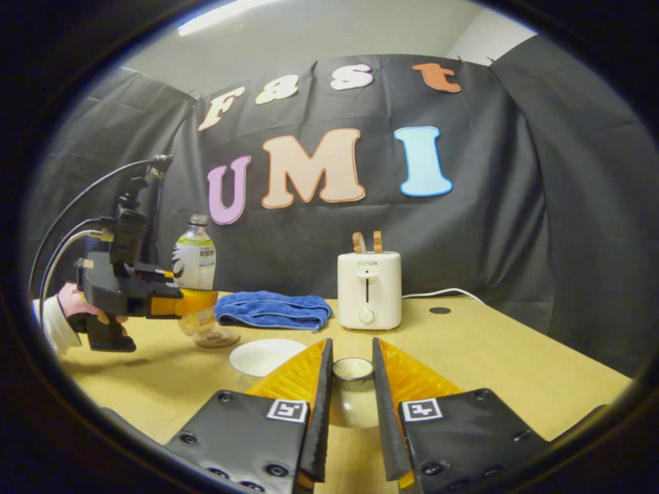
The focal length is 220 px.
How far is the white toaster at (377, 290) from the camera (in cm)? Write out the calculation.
True size: about 12.9 cm
Edges: (338, 290), (401, 290)
Size in the image = 401 - 338 = 63 px
Depth = focal length * true size / size in the image = 220 * 12.9 / 63 = 45.0 cm
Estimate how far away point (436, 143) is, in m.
0.69
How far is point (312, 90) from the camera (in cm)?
79.4
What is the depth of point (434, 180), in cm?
70.0
